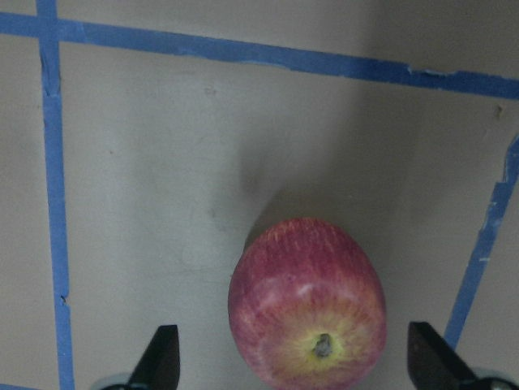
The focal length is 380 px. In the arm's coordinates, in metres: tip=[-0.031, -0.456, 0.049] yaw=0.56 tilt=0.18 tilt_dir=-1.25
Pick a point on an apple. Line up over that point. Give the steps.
Apple: at (307, 302)
Spot straight below the gripper: (290, 331)
Gap right in the image ~ 0.006 m
Gap up in the image ~ 0.016 m
Image right, in the arm's axes = (cos(yaw), sin(yaw)) = (cos(0.56), sin(0.56)) = (0.847, 0.531)
Image up, in the arm's axes = (-sin(yaw), cos(yaw)) = (-0.531, 0.847)
Move = gap right * image right + gap up * image up = 0.006 * (0.847, 0.531) + 0.016 * (-0.531, 0.847) = (-0.003, 0.017) m
Target = tip + move = (-0.031, -0.456) + (-0.003, 0.017) = (-0.034, -0.439) m
Distance to move = sqrt((-0.003)**2 + 0.017**2) = 0.017 m
Already lined up (within 0.02 m)? 0.017 < 0.02, so yes
